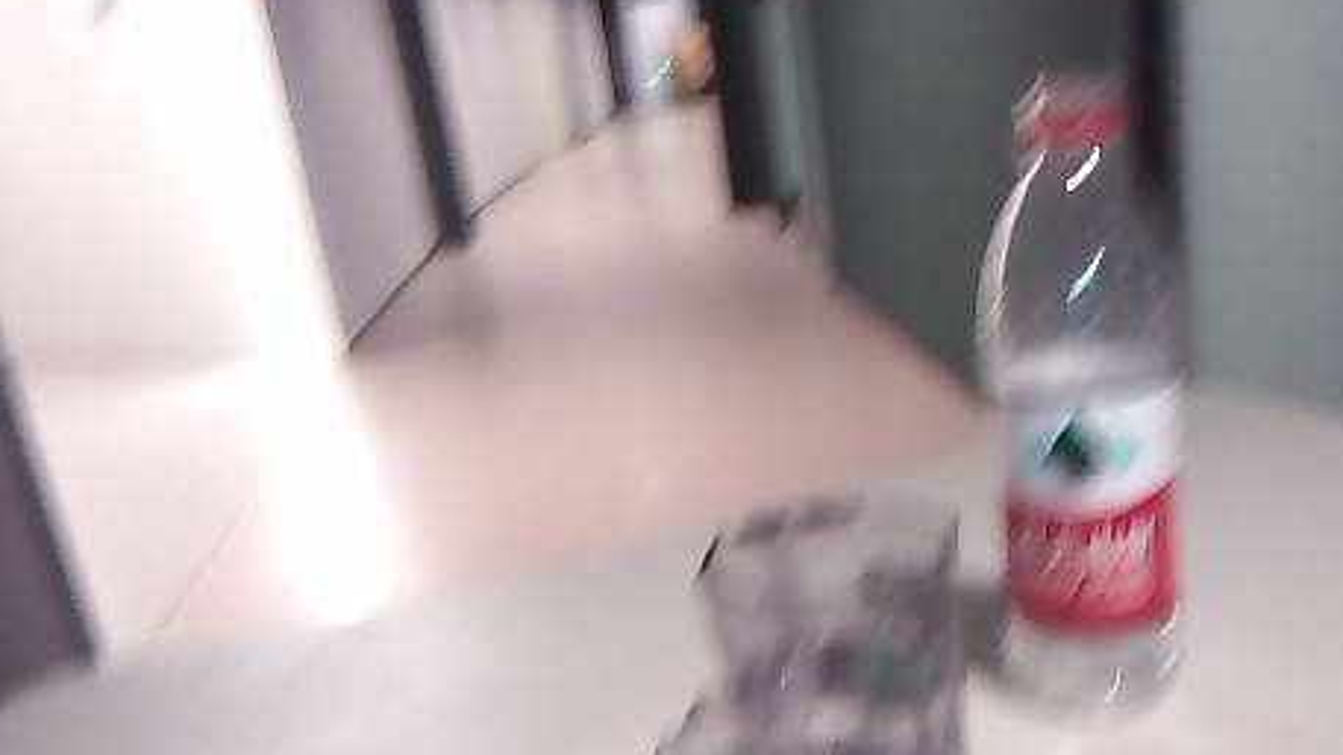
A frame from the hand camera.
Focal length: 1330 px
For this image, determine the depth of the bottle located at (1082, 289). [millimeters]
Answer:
around 441 mm
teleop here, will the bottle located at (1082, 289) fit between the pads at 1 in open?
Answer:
no
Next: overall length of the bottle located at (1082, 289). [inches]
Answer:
around 8.8 in
